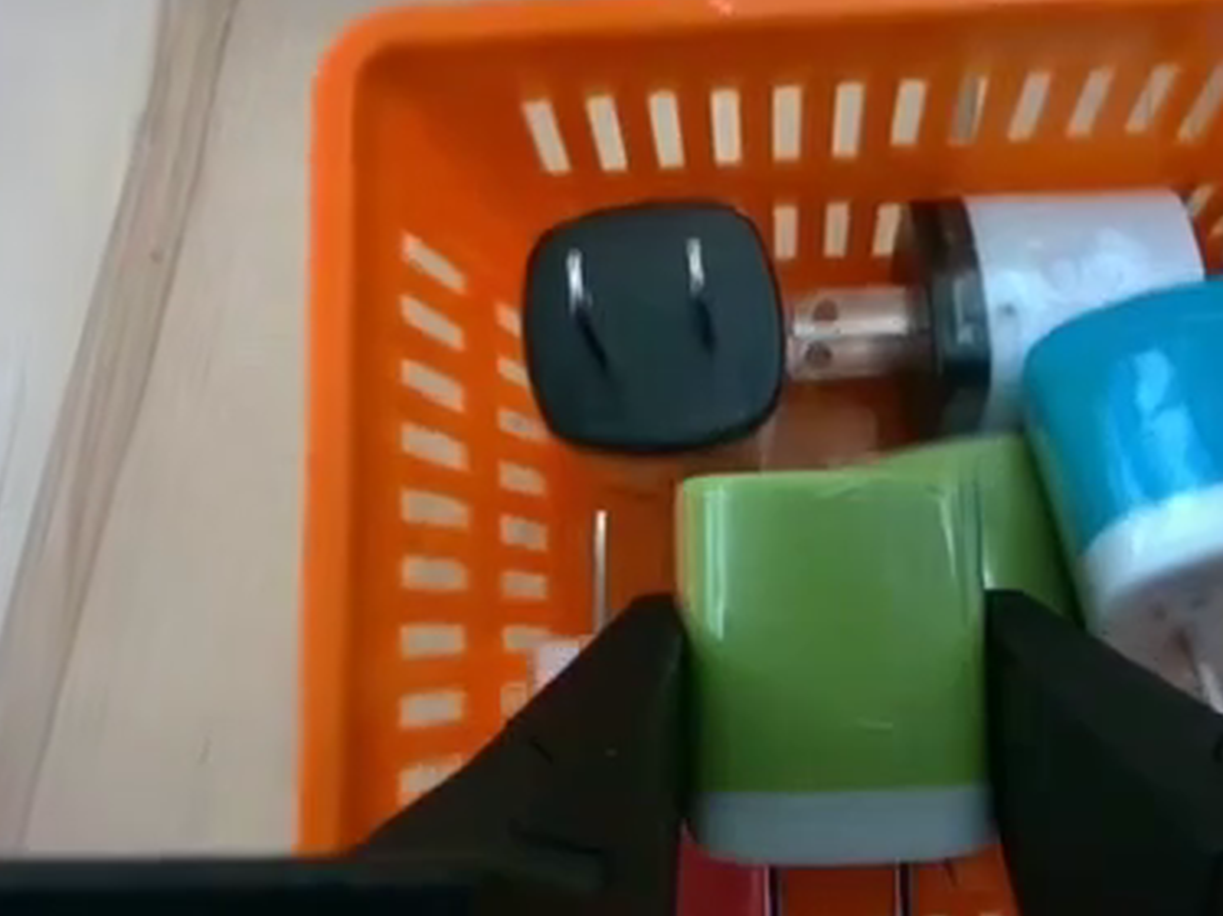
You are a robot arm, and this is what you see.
the green charger depth from viewpoint:
0.09m.
